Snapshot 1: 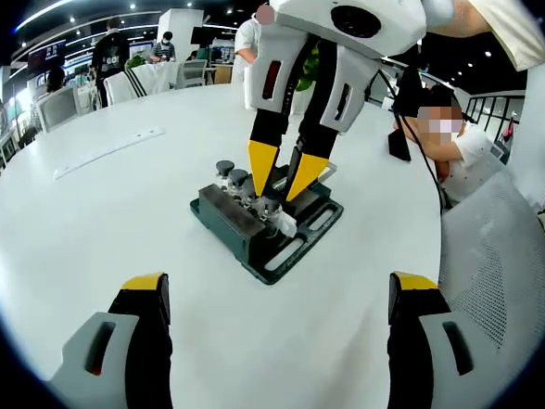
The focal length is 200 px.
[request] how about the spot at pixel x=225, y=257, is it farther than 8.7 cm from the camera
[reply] Yes.
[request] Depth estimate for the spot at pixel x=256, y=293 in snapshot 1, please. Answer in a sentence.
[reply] Relative to the camera, the spot at pixel x=256, y=293 in snapshot 1 sits at a depth of 16.4 cm.
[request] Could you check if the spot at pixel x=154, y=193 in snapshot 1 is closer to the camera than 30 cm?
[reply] Yes.
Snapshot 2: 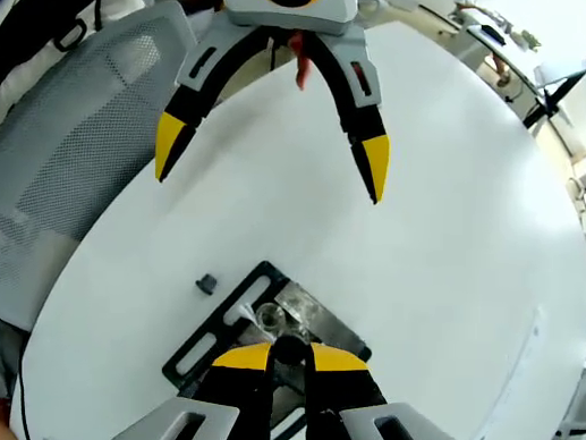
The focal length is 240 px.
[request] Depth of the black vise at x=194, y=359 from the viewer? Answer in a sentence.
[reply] The distance from the camera to the black vise at x=194, y=359 is 18.0 cm.
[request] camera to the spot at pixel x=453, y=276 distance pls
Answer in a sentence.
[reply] In this image, the depth of the spot at pixel x=453, y=276 is roughly 23.1 cm.
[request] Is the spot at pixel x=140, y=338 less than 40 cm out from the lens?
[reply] Yes.
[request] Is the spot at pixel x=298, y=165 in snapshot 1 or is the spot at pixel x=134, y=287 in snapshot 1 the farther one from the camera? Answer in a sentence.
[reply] For the spot at pixel x=298, y=165 in snapshot 1 versus the spot at pixel x=134, y=287 in snapshot 1, the deeper object is the spot at pixel x=298, y=165 in snapshot 1.
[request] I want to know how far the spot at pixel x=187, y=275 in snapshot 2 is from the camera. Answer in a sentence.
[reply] The distance from the camera to the spot at pixel x=187, y=275 in snapshot 2 comes out to 20.6 cm.
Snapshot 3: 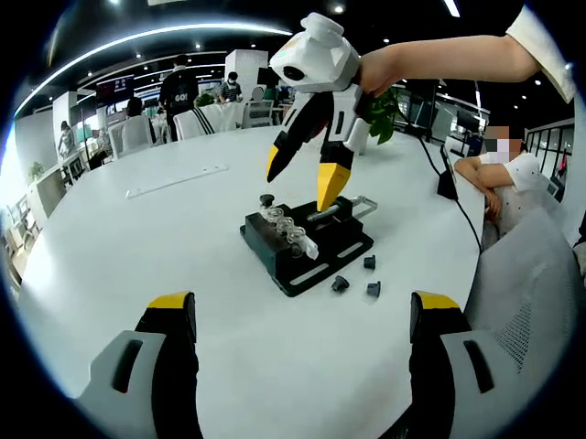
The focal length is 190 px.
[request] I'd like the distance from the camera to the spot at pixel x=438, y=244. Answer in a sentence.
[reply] The z-distance from the camera to the spot at pixel x=438, y=244 is 28.0 cm.
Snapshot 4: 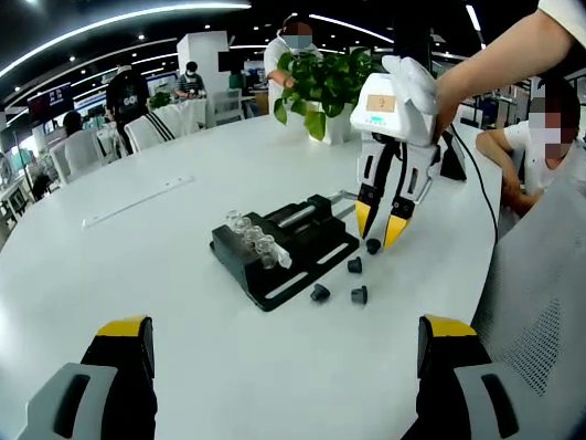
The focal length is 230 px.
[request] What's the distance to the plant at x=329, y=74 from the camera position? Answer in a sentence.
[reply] From where the picture was taken, the plant at x=329, y=74 is about 55.3 cm away.
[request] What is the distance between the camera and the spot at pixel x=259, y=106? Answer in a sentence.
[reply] The spot at pixel x=259, y=106 sits 369.0 cm from the camera.
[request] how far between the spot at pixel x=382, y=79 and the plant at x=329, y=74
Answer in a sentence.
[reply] The distance separating the spot at pixel x=382, y=79 and the plant at x=329, y=74 is roughly 47.8 cm.
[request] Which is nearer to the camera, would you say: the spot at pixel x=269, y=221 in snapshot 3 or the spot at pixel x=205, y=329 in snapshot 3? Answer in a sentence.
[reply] Looking at the spot at pixel x=269, y=221 in snapshot 3 and the spot at pixel x=205, y=329 in snapshot 3, what sits nearer the lens is the spot at pixel x=205, y=329 in snapshot 3.
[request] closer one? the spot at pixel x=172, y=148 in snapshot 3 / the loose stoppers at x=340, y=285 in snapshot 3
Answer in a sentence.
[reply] The spot at pixel x=172, y=148 in snapshot 3 and the loose stoppers at x=340, y=285 in snapshot 3 differ in depth, and the closer of them is the loose stoppers at x=340, y=285 in snapshot 3.
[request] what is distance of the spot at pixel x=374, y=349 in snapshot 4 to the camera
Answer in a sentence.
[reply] Seen from the camera, the spot at pixel x=374, y=349 in snapshot 4 lies at a depth of 17.9 cm.
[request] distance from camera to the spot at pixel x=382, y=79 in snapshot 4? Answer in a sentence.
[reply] The spot at pixel x=382, y=79 in snapshot 4 has a depth from the camera of 16.5 cm.
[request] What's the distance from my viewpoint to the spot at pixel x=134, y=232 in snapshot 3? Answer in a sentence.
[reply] The distance between the lens and the spot at pixel x=134, y=232 in snapshot 3 is 25.4 cm.
